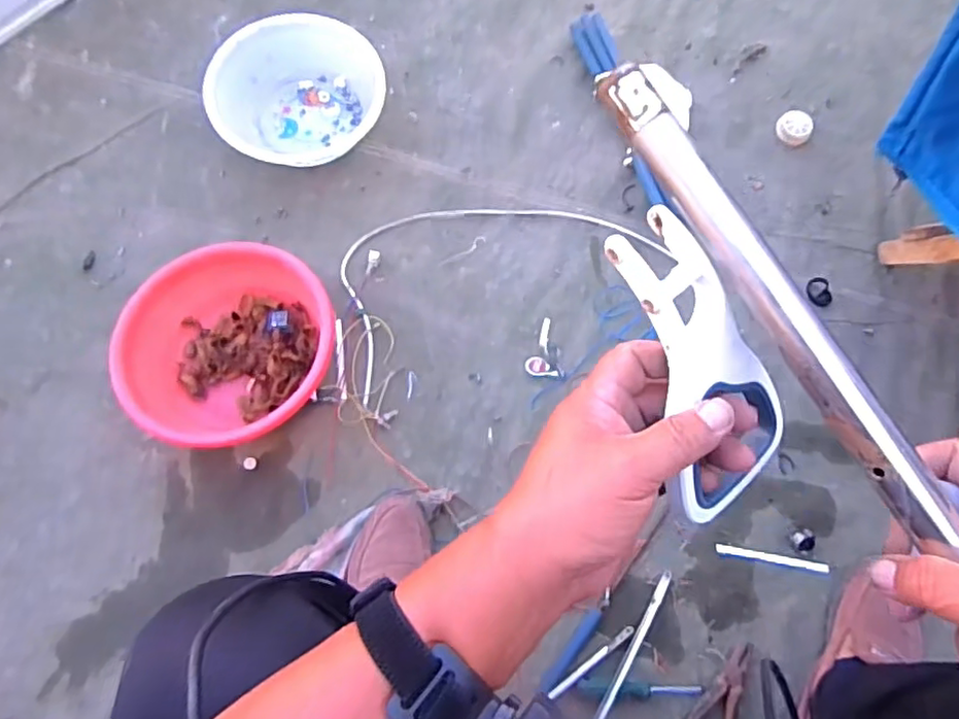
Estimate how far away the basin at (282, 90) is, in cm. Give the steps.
Edge pixels: (201, 90), (387, 90)
True size parallel to the image plane ~ 27.9 cm
Size in pixels = 387 - 201 = 186 px
Focal length ~ 640 px
Depth = focal length * true size / size in pixels = 640 * 27.9 / 186 = 96.0 cm
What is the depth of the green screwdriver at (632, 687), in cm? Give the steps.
Edge pixels: (576, 689), (704, 689)
True size parallel to the image plane ~ 14.9 cm
Size in pixels = 704 - 576 = 128 px
Depth = focal length * true size / size in pixels = 640 * 14.9 / 128 = 74.5 cm
